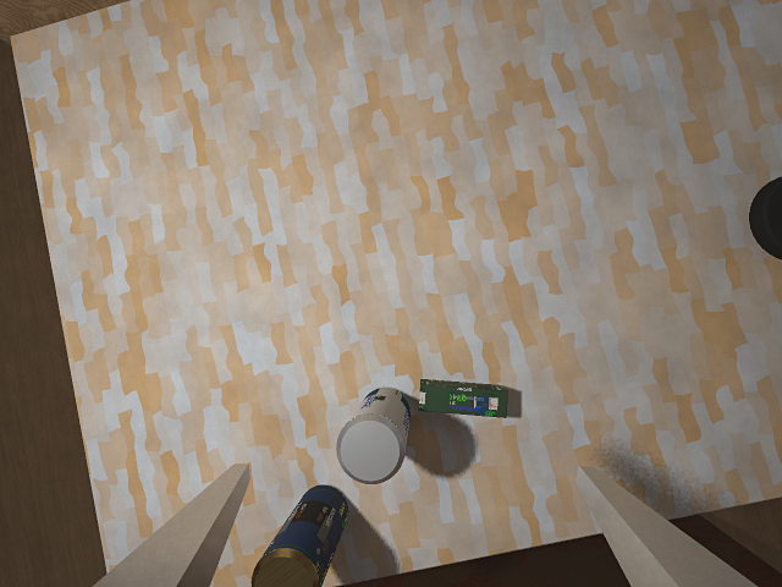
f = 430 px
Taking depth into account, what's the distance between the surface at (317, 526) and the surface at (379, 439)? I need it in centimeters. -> 11.6
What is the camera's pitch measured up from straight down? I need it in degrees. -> 5
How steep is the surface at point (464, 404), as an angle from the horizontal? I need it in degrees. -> 0
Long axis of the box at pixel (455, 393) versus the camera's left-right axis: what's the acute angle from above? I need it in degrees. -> 4
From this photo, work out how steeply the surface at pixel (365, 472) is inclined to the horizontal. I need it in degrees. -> 1
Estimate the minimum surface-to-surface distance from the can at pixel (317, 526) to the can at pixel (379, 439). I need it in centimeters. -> 6.9
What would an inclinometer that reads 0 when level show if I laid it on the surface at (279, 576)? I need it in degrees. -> 0
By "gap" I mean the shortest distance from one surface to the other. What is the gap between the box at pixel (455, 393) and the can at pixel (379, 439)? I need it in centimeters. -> 1.0
